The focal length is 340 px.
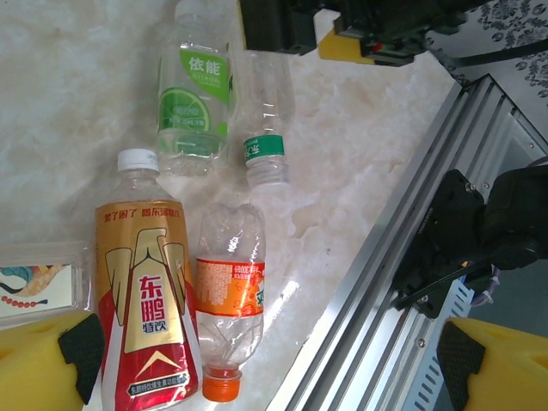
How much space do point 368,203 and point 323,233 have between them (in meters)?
0.07

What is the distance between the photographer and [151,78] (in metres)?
0.32

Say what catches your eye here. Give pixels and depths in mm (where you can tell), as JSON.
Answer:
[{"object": "green-label bottle", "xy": [196, 94], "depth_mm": 274}, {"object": "clear bottle", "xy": [267, 103]}, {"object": "orange-label bottle", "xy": [230, 296], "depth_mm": 255}, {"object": "red-gold bottle", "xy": [144, 316], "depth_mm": 217}]

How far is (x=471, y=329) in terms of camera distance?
81 mm

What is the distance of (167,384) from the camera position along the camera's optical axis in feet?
0.70

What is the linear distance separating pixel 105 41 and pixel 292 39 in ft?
0.66

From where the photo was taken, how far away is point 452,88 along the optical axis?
52.1 cm

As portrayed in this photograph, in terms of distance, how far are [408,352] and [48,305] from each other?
353mm

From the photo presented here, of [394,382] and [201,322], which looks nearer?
[201,322]

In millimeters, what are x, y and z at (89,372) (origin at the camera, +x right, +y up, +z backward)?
(-49, -44, -88)

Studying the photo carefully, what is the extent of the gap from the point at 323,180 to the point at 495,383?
314 millimetres

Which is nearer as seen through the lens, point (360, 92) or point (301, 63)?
point (301, 63)

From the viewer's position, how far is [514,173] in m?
0.33

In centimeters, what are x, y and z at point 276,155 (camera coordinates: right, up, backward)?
(0.2, 4.5, -30.4)

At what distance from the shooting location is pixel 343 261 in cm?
36.7

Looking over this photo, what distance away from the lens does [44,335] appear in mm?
74

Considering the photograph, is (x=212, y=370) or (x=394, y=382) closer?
(x=212, y=370)

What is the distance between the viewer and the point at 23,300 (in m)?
0.20
